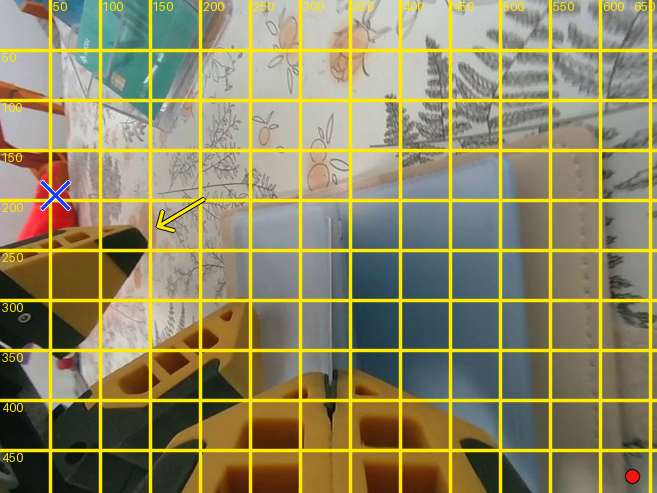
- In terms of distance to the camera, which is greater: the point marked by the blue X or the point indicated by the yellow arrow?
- I think the point marked by the blue X.
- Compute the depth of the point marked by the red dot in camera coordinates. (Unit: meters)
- 0.081 metres.
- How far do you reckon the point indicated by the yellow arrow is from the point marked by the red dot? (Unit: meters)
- Just about 0.291 metres.
